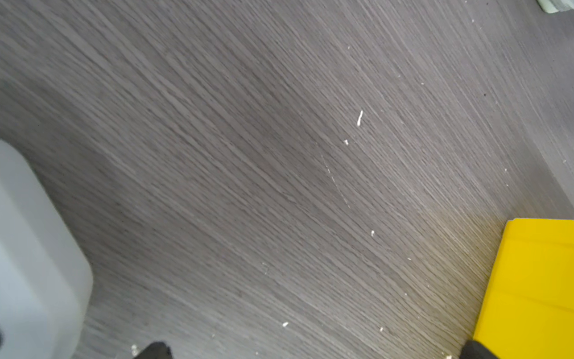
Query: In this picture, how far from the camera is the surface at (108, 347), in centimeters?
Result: Approximately 12.1 cm
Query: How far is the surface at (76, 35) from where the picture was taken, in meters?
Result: Approximately 0.125 m
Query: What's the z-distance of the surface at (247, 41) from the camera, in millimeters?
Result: Approximately 156 mm
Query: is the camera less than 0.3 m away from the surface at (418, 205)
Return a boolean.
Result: True
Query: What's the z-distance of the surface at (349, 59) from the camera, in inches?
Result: Approximately 7.2 in
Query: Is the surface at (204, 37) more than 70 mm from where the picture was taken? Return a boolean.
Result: True
